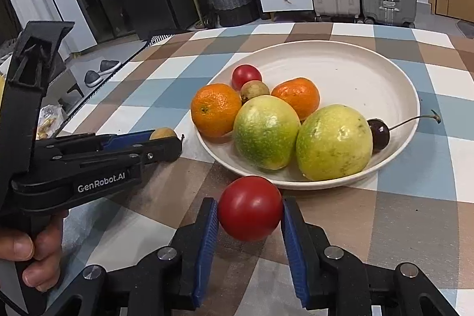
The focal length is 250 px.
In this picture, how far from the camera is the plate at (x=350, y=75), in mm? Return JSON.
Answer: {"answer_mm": 270}
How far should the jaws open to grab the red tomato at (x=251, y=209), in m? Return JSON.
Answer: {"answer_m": 0.03}
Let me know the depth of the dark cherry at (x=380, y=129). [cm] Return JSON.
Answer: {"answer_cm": 18}
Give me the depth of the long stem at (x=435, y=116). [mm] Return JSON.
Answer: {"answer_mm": 196}
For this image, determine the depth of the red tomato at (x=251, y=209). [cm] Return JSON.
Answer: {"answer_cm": 12}
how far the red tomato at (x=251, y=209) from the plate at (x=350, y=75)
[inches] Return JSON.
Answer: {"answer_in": 9}
